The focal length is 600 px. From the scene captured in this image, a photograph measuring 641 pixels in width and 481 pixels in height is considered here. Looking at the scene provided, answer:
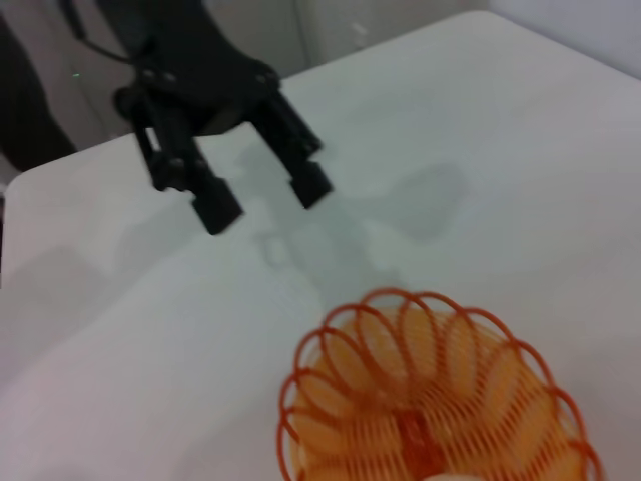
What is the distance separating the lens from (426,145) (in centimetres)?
56.5

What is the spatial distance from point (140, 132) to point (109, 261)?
24.0 cm

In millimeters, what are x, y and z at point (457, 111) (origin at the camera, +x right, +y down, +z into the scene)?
(128, -129, 600)

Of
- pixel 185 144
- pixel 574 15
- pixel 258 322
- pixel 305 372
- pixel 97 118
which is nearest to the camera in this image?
pixel 185 144

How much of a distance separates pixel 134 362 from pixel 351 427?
17.5 centimetres

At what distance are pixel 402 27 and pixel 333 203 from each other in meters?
0.82

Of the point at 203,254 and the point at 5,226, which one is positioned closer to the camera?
the point at 203,254

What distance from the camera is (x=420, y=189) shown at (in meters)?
0.52

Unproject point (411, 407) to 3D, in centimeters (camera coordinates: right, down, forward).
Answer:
(4.6, 9.0, 33.2)

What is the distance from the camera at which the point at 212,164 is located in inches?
23.75

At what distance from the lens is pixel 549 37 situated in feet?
2.22

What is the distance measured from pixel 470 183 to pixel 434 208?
0.04 metres

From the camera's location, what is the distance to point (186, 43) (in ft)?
0.96

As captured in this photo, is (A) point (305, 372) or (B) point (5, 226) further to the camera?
(B) point (5, 226)

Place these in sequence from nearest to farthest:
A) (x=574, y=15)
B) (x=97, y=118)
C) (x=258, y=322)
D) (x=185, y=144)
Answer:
(x=185, y=144) < (x=258, y=322) < (x=574, y=15) < (x=97, y=118)

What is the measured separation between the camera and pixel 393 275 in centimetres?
44.5

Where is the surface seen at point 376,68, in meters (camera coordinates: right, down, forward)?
(0.056, -0.200, 0.700)

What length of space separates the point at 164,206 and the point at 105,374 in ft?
0.62

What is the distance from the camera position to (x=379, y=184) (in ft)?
1.74

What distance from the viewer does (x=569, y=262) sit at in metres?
0.43

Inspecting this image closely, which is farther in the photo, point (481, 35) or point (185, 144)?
point (481, 35)

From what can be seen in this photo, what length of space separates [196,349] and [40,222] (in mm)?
252

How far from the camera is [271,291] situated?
1.488 ft
